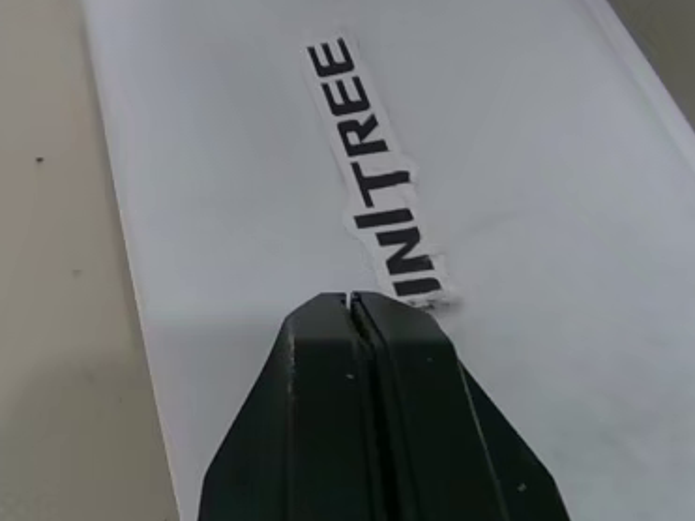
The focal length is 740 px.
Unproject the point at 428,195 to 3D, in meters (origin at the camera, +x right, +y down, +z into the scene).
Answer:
(0.012, -0.010, 0.110)

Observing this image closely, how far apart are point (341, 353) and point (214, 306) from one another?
4.2cm

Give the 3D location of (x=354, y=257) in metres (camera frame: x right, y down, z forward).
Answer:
(0.001, 0.000, 0.109)

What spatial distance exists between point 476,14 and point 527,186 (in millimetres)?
33

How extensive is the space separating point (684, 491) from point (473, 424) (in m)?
0.036

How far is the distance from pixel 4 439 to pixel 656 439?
0.350 feet

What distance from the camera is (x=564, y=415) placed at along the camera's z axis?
0.307ft

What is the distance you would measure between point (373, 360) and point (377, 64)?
0.204 feet

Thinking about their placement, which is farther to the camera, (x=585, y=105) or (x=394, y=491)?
(x=585, y=105)

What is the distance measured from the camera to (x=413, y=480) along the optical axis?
0.061 metres

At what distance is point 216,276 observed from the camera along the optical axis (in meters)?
0.113

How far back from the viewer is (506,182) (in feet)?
0.354

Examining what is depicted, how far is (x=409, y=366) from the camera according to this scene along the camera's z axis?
7.2 cm

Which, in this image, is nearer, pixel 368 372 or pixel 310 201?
pixel 368 372

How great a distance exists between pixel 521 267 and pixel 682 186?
0.024 metres

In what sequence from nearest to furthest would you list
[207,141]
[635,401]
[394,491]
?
[394,491] → [635,401] → [207,141]

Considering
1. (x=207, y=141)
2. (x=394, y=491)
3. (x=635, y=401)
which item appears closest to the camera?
(x=394, y=491)

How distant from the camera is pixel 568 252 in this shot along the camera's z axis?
10.2cm

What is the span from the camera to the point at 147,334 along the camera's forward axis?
0.372ft

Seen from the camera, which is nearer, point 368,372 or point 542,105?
point 368,372

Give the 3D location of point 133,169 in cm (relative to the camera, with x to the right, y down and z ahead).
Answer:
(-3.8, -1.6, 12.9)

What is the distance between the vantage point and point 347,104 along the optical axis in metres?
0.120

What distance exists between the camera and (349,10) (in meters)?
0.127
